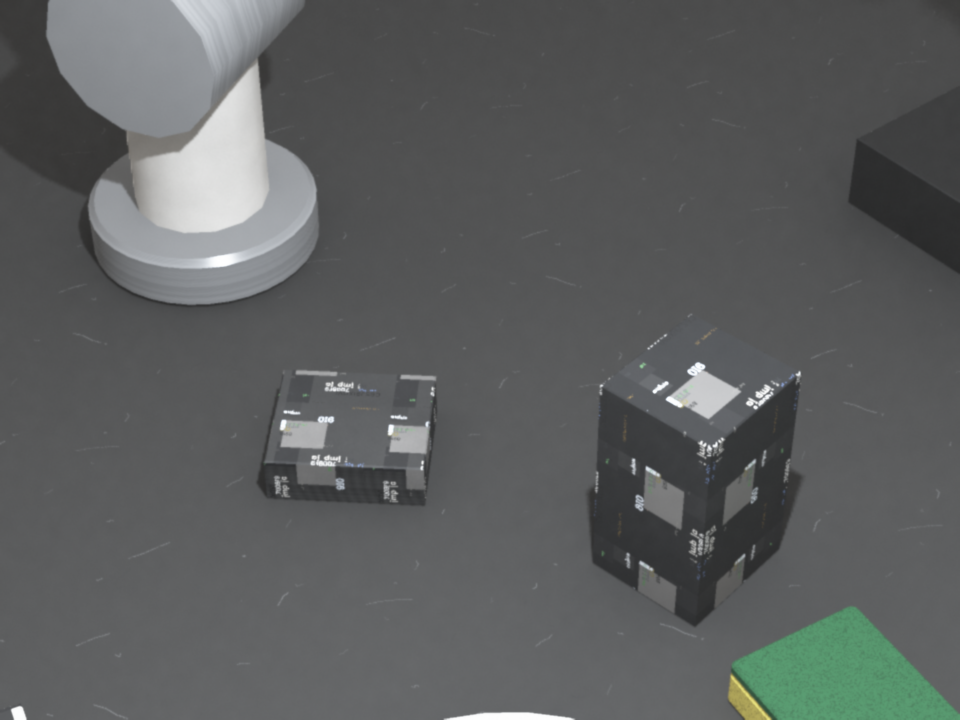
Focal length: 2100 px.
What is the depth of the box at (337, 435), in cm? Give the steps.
Real size: about 8.7 cm
Edge pixels: (270, 433), (433, 440)
Size in pixels = sqrt((433 - 270)^2 + (440 - 433)^2) = 163 px
Distance from the camera = focal length * real size / size in pixels = 2100 * 8.7 / 163 = 112.1 cm
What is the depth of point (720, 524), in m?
1.015
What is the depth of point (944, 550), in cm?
108.8
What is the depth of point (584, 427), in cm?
116.0
